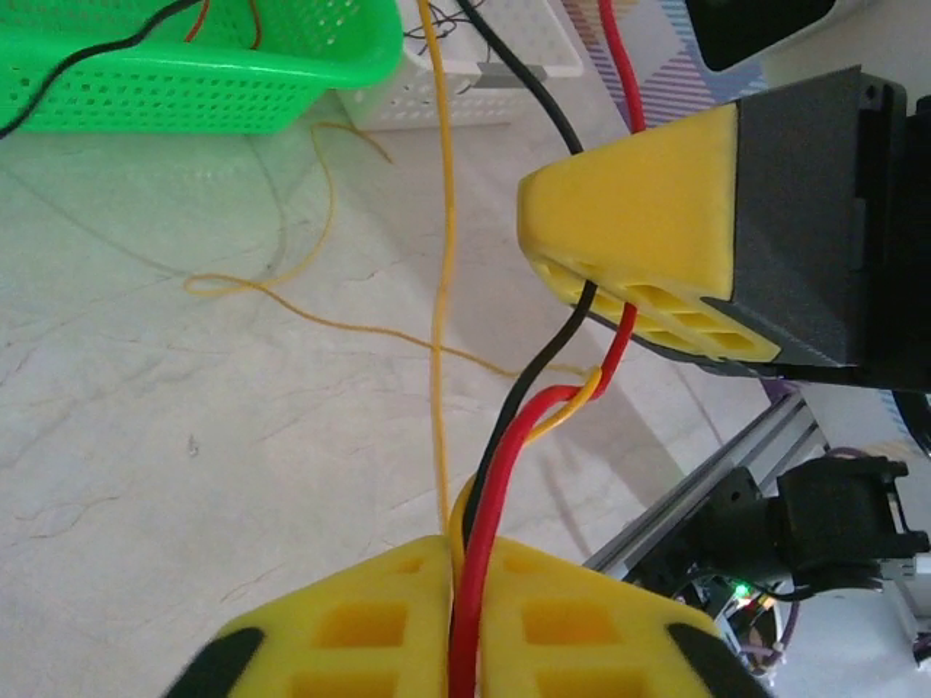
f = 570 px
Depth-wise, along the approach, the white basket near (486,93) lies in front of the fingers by 412 mm.
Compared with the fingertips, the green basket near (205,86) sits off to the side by 122 mm to the left.
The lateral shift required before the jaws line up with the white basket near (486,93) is 23 mm to the right.
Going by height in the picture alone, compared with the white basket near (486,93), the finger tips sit lower.
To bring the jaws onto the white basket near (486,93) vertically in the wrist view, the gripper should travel 58 mm up.
